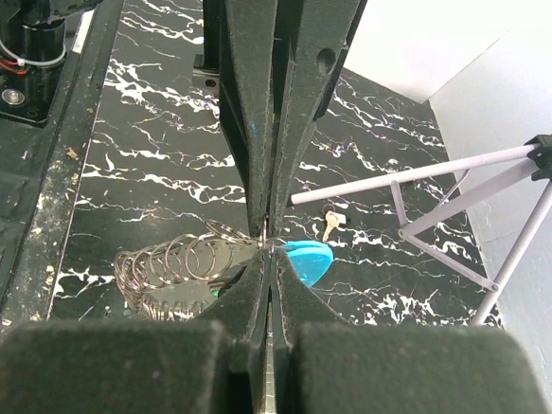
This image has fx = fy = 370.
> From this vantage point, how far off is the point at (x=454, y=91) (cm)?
about 86.7 cm
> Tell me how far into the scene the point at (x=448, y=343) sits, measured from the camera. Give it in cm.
about 3.2 cm
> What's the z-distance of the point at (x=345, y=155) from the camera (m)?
about 0.644 m
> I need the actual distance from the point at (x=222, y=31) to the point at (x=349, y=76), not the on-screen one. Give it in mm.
about 675 mm
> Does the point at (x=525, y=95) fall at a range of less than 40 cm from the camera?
no
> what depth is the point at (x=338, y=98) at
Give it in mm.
about 715 mm
